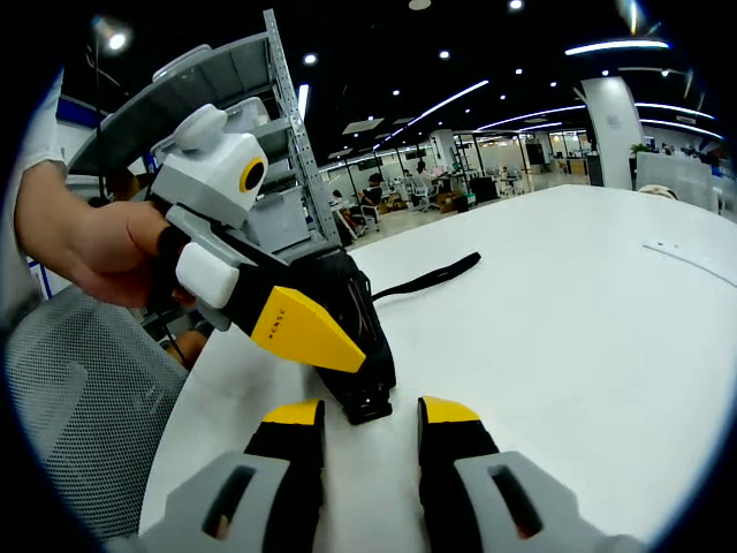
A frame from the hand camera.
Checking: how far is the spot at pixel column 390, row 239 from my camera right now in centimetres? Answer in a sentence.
The camera sees the spot at pixel column 390, row 239 at a depth of 51.2 centimeters.
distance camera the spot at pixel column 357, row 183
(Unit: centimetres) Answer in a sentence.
The camera is separated from the spot at pixel column 357, row 183 by 526.7 centimeters.
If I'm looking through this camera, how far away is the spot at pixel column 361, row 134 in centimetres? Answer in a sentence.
Along the camera's viewing axis, the spot at pixel column 361, row 134 is 498.2 centimeters out.
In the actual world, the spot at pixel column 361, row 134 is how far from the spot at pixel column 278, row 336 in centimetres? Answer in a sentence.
A straight line from the spot at pixel column 361, row 134 to the spot at pixel column 278, row 336 would be 607.6 centimeters long.
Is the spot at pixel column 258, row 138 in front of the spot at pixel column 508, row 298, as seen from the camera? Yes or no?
no
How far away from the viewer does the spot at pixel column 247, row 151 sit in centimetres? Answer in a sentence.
By my estimate, the spot at pixel column 247, row 151 is 13.0 centimeters from the camera.
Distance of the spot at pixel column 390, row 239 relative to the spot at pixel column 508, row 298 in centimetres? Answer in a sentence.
The estimated distance from the spot at pixel column 390, row 239 to the spot at pixel column 508, row 298 is 35.1 centimeters.
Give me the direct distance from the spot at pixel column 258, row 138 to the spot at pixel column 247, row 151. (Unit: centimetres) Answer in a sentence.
The spot at pixel column 258, row 138 and the spot at pixel column 247, row 151 are 87.9 centimeters apart.
